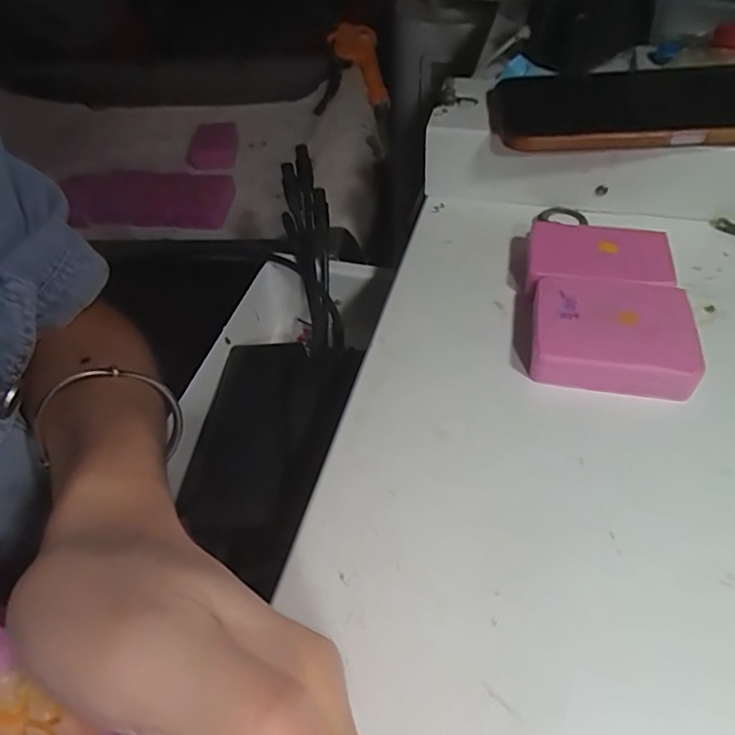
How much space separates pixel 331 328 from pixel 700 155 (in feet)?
0.745

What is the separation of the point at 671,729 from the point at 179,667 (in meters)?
0.628

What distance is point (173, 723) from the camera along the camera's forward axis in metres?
0.094

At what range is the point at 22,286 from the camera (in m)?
0.229

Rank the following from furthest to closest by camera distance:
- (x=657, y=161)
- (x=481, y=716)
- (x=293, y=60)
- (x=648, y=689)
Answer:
(x=293, y=60), (x=481, y=716), (x=648, y=689), (x=657, y=161)

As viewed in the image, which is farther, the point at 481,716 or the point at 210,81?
the point at 210,81

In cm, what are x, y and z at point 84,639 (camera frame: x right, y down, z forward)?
(-5.3, 5.1, 10.2)

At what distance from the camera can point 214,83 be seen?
96.4cm

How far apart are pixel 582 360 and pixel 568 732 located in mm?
548

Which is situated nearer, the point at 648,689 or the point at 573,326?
the point at 573,326

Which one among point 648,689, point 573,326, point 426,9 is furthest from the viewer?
point 426,9

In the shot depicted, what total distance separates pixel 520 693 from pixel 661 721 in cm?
14.3

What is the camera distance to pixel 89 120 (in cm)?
67.5

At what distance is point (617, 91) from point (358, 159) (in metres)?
0.259

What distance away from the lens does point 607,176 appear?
0.999 feet

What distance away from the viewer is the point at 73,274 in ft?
0.863

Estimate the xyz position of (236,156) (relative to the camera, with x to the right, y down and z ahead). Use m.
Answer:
(-0.147, -0.238, 0.608)

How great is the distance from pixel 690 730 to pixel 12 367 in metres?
0.656

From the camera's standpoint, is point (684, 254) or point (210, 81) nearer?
point (684, 254)

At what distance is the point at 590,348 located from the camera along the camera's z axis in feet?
0.755

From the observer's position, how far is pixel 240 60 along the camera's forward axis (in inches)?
36.65

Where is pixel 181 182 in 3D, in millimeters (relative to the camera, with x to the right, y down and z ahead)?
(-190, -189, 551)

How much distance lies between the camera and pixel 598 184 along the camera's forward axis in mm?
310
